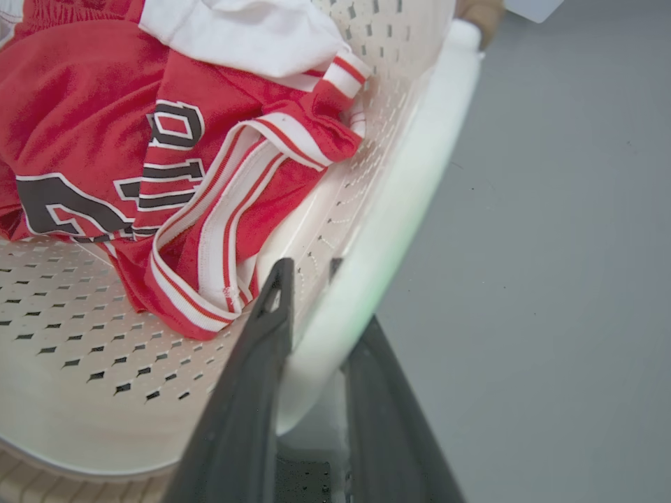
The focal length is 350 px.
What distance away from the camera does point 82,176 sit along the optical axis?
0.592ft

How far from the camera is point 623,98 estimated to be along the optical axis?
0.24 meters

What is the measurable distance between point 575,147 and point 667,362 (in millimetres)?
164

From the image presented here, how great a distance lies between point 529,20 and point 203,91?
22.7 cm

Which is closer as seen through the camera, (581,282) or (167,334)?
(167,334)

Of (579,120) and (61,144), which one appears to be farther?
(579,120)

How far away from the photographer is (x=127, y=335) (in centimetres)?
17.1

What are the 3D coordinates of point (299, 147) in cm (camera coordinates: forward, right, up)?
(18.1, -2.0, 5.6)

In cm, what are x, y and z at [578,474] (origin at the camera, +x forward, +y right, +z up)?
(25.4, 17.5, -16.0)

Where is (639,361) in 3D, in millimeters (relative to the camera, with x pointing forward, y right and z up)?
(249, 211, -77)

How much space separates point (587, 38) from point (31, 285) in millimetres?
388

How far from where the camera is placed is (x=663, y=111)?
0.24 metres

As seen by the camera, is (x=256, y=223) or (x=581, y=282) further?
(x=581, y=282)

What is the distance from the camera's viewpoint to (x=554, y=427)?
0.826 ft

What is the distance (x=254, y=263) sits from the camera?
0.21m

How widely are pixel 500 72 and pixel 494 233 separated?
0.366 ft

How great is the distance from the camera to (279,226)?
213 mm

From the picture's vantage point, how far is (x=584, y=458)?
25.4 centimetres

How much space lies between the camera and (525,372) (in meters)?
0.25

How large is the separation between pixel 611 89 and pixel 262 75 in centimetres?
23.8

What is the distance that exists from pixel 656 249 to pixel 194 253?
0.31m
